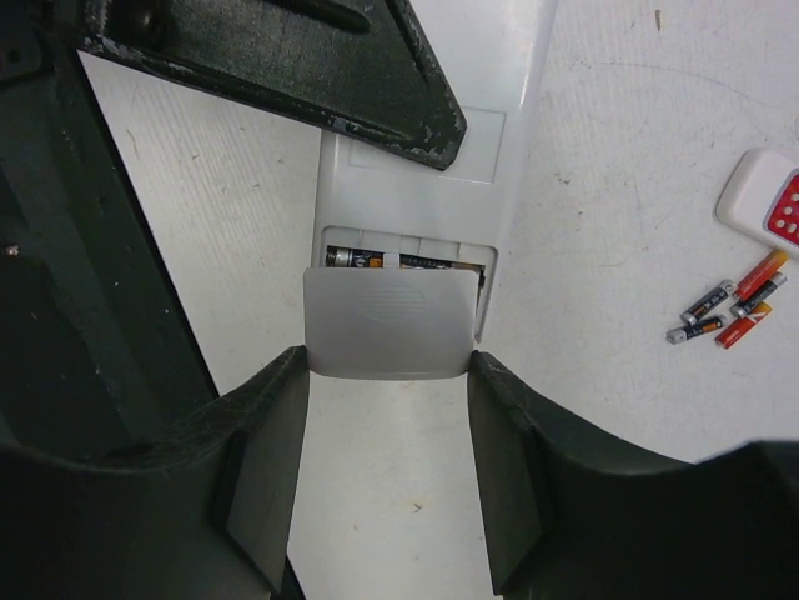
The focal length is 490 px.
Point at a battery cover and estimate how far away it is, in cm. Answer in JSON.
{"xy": [390, 319], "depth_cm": 13.9}
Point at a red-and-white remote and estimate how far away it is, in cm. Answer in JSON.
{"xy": [768, 200], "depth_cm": 32.9}
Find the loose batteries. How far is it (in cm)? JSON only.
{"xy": [710, 304], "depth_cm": 35.4}
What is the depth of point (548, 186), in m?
0.327
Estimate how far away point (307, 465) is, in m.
0.361
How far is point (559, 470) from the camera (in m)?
0.065
